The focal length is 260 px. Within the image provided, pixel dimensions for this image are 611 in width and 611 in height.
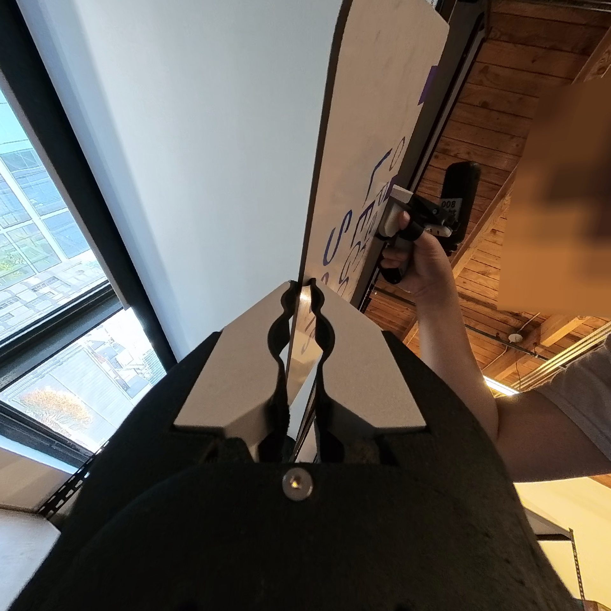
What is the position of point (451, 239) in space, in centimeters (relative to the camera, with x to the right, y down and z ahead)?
(21.6, -9.8, 37.9)

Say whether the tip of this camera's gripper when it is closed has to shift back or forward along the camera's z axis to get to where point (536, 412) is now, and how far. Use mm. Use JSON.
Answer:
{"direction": "forward", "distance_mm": 209}

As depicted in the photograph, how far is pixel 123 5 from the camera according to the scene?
0.995 feet

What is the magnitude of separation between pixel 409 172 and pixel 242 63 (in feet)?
1.803

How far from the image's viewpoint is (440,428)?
0.207 feet

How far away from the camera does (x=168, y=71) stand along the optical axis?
0.329 metres

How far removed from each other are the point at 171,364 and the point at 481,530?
1.174m

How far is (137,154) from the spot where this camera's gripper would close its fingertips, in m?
0.483

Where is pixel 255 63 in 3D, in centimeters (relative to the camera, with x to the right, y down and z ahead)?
(-5.4, -26.5, 28.0)

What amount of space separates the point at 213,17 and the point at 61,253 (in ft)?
2.583

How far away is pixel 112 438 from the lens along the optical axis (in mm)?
62

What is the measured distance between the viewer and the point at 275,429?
0.078 meters

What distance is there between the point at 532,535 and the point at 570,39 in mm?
3099

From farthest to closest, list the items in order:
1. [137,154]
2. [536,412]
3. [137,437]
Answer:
[137,154] → [536,412] → [137,437]

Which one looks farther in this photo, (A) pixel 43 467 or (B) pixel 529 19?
(B) pixel 529 19

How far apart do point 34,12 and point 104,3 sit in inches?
6.24

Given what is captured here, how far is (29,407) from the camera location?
0.768 meters

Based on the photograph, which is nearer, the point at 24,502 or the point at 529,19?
the point at 24,502

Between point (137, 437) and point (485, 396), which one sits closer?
point (137, 437)

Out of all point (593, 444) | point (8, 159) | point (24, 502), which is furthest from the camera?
point (24, 502)

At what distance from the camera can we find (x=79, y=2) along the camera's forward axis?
12.81 inches

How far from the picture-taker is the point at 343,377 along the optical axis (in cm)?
7.6

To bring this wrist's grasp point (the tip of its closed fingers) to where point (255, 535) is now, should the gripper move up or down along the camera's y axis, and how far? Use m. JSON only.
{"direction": "down", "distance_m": 0.054}

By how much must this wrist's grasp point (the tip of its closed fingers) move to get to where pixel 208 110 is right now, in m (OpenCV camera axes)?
(-0.127, -0.242, 0.185)

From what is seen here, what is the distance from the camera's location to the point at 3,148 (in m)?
0.602

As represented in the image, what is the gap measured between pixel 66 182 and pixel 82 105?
160 millimetres

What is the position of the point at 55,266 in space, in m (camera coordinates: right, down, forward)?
(-0.719, -0.112, 0.737)
